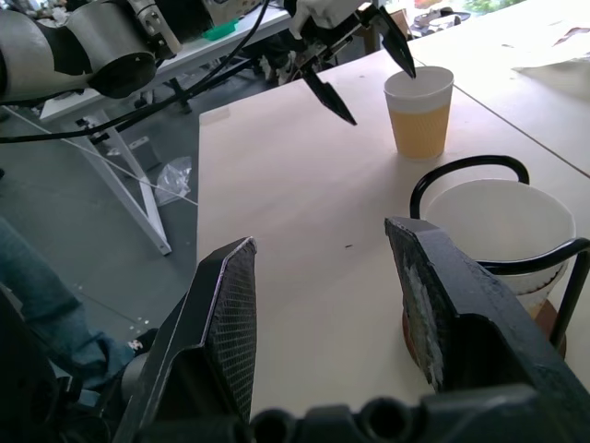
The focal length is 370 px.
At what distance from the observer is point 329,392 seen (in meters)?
0.246

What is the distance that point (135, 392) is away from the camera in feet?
0.195

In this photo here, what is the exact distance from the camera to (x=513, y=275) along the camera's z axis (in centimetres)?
16.1

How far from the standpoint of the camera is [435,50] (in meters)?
0.618

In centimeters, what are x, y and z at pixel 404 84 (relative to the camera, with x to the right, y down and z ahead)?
(12.7, -15.2, 40.5)

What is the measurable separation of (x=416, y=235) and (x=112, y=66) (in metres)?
0.328

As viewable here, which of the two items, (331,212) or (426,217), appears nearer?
(426,217)

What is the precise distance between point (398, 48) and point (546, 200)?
0.225 metres

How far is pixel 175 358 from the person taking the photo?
0.061m

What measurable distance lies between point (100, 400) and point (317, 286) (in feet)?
0.906

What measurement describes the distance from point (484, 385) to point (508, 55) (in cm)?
62.2

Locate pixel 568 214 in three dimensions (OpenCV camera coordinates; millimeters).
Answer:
(140, -3, 182)

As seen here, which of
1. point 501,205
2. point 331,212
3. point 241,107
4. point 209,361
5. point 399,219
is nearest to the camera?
point 209,361

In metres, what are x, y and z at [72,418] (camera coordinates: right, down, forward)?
(-0.205, 0.186, 0.338)

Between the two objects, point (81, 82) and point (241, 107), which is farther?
point (241, 107)

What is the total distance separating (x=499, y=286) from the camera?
6.5cm

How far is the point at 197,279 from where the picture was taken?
0.076m

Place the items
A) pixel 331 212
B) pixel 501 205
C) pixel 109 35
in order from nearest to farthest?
pixel 501 205 → pixel 109 35 → pixel 331 212

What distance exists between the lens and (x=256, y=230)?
40.7 centimetres

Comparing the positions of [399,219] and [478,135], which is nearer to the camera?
[399,219]

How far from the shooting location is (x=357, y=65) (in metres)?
0.668

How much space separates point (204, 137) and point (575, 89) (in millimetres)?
528

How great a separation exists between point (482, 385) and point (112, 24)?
0.355 m
